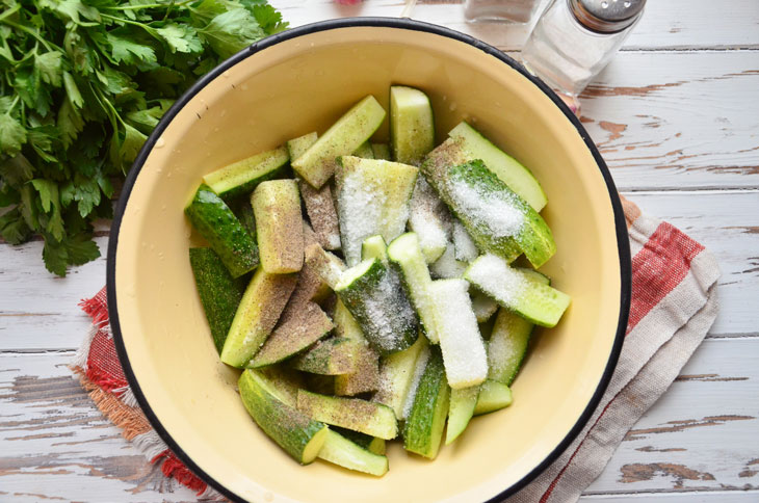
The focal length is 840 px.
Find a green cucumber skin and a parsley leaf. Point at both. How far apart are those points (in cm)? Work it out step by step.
Green cucumber skin: pixel (428, 409), depth ≈ 45.0 cm
Parsley leaf: pixel (232, 31), depth ≈ 46.5 cm
Offset across the image ≈ 23.4 cm
Depth offset = 46.5 − 45.0 = 1.5 cm
Straight-line distance = √(offset across the image² + depth offset²) = √(23.4² + 1.5²) = 23.4 cm
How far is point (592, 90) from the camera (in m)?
0.538
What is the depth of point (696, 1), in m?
0.540
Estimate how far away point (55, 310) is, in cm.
52.5
